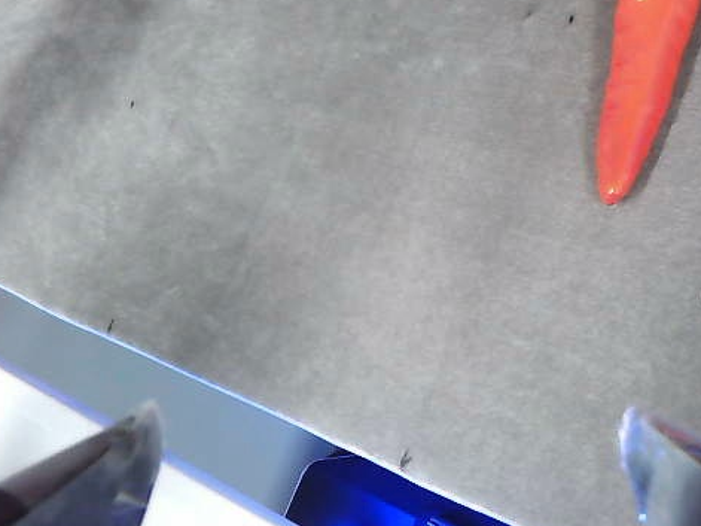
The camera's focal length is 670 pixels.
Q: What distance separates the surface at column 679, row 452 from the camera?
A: approx. 0.108 meters
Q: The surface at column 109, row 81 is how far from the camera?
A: approx. 0.503 meters
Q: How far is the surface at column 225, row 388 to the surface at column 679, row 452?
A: approx. 0.312 meters
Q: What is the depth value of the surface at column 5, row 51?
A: approx. 0.566 meters
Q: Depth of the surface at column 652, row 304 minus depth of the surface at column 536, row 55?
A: approx. -0.062 meters
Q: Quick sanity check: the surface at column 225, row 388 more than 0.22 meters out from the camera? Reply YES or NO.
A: YES
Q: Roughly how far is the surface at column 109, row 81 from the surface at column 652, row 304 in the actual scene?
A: approx. 0.399 meters
